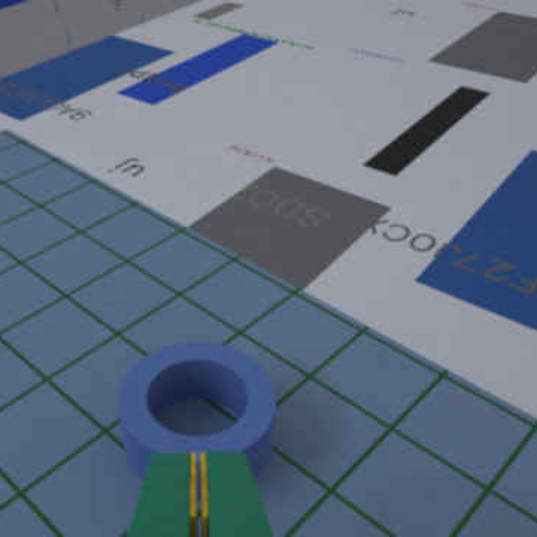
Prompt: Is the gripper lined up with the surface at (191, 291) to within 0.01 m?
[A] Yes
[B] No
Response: B

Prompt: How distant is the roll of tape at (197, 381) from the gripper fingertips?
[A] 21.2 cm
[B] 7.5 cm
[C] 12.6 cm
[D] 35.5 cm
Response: B

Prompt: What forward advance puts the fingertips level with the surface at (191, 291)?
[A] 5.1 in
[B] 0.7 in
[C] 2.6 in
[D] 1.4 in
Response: A

